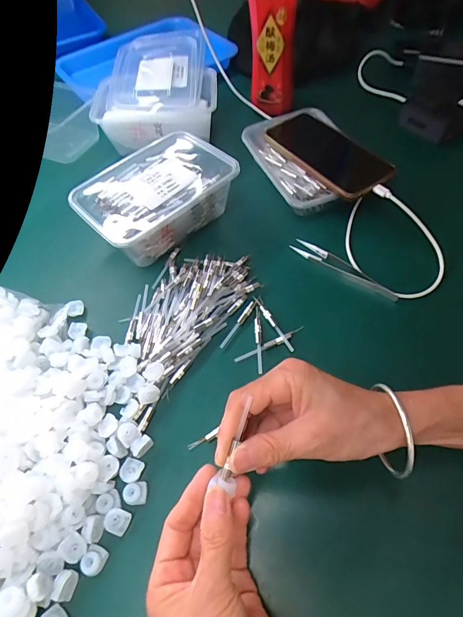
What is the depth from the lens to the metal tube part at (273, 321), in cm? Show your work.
Edge pixels: (256, 299), (292, 352)
True size parallel to the image plane ~ 6.4 cm
Size in pixels = sqrt((292 - 256)**2 + (352 - 299)**2) = 64 px
Focal length ~ 380 px
Depth = focal length * true size / size in pixels = 380 * 6.4 / 64 = 38.0 cm
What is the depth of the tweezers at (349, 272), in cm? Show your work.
Edge pixels: (290, 244), (398, 299)
True size parallel to the image plane ~ 12.9 cm
Size in pixels = sqrt((398 - 290)**2 + (299 - 244)**2) = 121 px
Depth = focal length * true size / size in pixels = 380 * 12.9 / 121 = 40.5 cm
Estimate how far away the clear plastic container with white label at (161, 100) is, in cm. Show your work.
Edge pixels: (146, 35), (146, 146)
True size parallel to the image plane ~ 16.5 cm
Size in pixels = 146 - 35 = 111 px
Depth = focal length * true size / size in pixels = 380 * 16.5 / 111 = 56.5 cm
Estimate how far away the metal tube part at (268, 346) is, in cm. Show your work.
Edge pixels: (234, 360), (303, 328)
True size parallel to the image plane ~ 7.3 cm
Size in pixels = sqrt((303 - 234)**2 + (360 - 328)**2) = 76 px
Depth = focal length * true size / size in pixels = 380 * 7.3 / 76 = 36.5 cm
